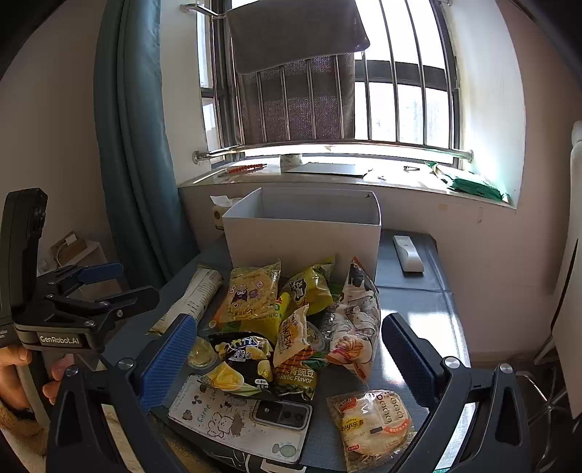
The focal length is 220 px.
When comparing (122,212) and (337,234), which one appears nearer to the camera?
(337,234)

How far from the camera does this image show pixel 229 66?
0.880 metres

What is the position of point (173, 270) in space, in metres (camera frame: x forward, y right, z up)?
(0.811, -0.452, -0.076)

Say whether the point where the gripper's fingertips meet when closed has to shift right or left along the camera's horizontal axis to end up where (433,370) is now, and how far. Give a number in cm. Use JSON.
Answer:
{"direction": "right", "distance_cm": 5.3}

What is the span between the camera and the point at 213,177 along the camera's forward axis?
852mm

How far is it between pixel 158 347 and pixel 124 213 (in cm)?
84.0

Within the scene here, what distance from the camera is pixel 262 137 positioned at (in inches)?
40.33

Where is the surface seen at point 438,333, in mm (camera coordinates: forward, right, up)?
(264, 229, -124)

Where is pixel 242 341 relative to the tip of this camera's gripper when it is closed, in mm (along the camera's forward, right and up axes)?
(104, -51, -64)

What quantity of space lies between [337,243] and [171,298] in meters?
0.330

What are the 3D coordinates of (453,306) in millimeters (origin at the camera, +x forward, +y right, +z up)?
(305, 292, -96)

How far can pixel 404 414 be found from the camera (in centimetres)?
16.6

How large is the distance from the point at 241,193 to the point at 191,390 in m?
0.591

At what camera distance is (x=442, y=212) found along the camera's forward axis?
1.632 feet

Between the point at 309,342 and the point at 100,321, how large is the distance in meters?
0.224

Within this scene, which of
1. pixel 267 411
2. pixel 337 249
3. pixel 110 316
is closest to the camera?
pixel 110 316

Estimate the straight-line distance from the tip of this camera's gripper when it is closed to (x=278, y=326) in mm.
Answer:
163

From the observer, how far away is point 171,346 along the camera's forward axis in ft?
0.271

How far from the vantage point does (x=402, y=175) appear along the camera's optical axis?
650 millimetres

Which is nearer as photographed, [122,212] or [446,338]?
[446,338]

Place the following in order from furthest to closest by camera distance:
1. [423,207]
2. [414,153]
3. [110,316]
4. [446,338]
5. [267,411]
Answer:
[414,153], [423,207], [446,338], [267,411], [110,316]

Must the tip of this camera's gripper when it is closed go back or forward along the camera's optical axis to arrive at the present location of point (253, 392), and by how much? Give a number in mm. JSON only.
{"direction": "forward", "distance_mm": 70}

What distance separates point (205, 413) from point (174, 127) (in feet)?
3.147

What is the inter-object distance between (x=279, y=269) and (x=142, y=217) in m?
0.647

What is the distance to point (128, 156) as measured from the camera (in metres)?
0.574

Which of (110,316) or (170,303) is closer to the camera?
(110,316)

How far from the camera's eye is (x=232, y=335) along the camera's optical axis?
254 millimetres
